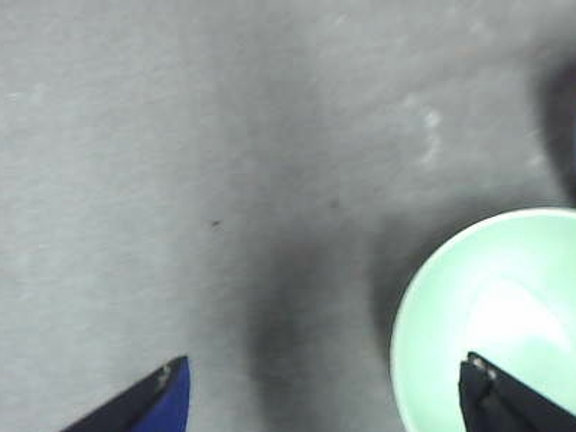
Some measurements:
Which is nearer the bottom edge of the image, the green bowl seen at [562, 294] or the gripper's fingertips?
the gripper's fingertips
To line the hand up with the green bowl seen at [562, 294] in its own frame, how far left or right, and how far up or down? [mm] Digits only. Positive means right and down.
[127, 78]
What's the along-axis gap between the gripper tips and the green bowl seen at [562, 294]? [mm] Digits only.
207
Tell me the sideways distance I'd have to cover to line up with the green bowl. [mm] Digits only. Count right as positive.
127
